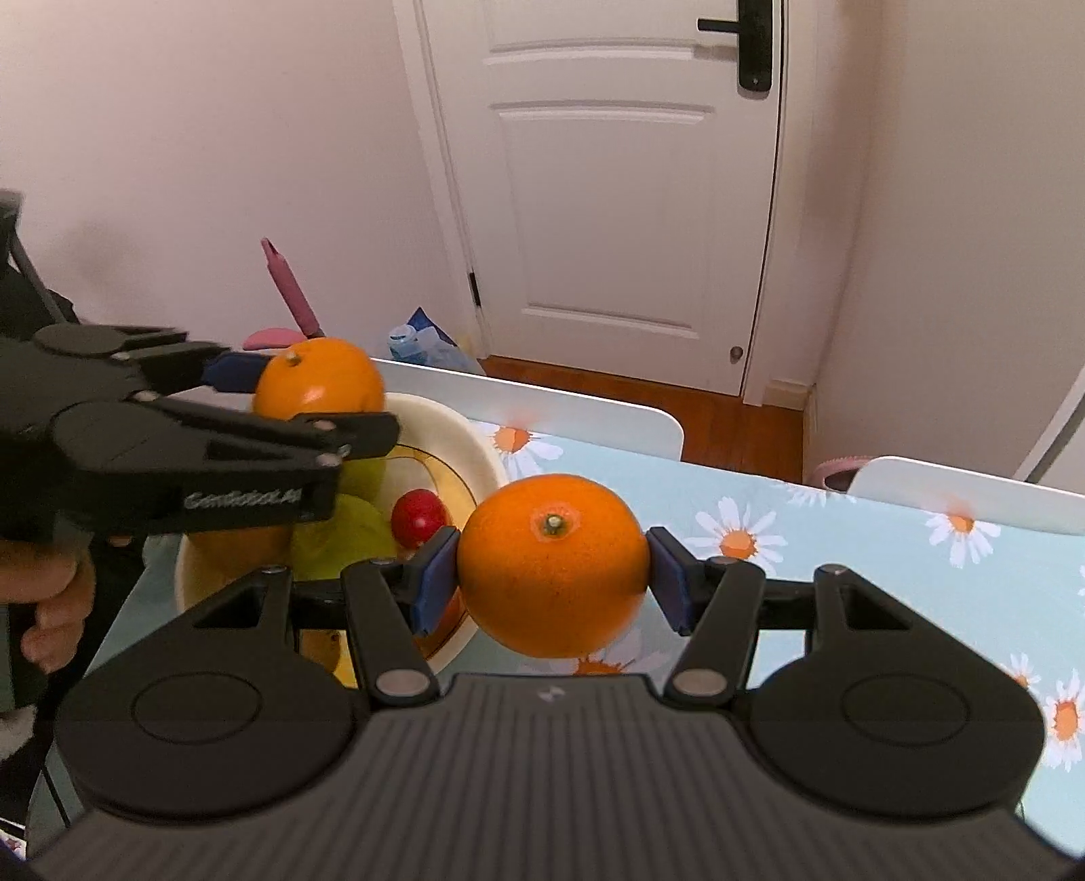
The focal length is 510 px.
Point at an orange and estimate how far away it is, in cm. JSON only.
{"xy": [551, 558], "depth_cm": 11.7}
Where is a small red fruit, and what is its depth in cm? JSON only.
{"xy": [420, 512], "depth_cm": 24.5}
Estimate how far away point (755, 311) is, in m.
1.131
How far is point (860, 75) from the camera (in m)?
0.650
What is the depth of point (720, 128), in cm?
85.2
